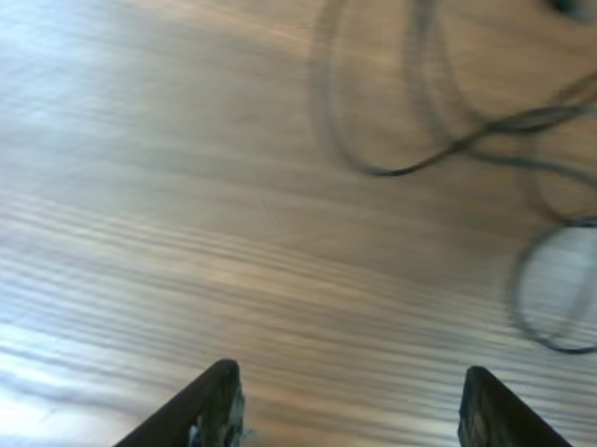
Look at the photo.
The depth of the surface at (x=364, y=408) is 35.5cm.
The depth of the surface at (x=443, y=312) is 34.7cm.
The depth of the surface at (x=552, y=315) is 35.5cm.
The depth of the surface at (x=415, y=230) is 33.4cm.
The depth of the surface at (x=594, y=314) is 35.8cm.
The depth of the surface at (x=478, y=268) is 34.3cm.
